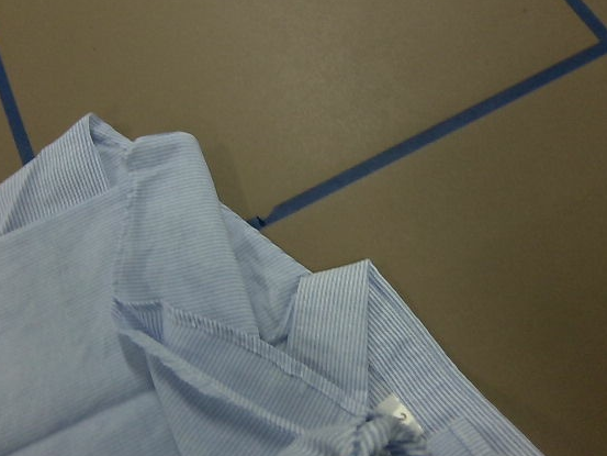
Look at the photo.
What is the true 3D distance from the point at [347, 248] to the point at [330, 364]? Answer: Roughly 0.072 metres.
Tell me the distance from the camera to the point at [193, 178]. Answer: Roughly 0.330 metres.
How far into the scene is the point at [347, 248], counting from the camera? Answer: Roughly 0.318 metres.
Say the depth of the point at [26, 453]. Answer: Roughly 0.284 metres.
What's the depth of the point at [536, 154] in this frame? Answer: Roughly 0.324 metres.
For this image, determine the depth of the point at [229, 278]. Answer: Roughly 0.301 metres.
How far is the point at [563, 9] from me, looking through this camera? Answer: Roughly 0.355 metres.
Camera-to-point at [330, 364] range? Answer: Roughly 0.287 metres.
